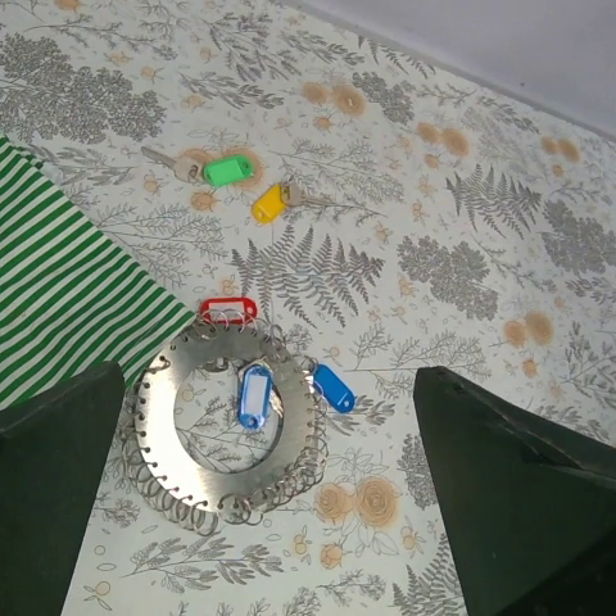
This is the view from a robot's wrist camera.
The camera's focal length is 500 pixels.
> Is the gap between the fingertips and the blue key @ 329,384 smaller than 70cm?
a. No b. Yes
b
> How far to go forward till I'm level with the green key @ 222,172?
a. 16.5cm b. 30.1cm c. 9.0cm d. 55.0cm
b
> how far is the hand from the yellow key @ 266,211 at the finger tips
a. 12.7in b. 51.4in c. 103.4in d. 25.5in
a
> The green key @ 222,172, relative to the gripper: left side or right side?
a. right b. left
b
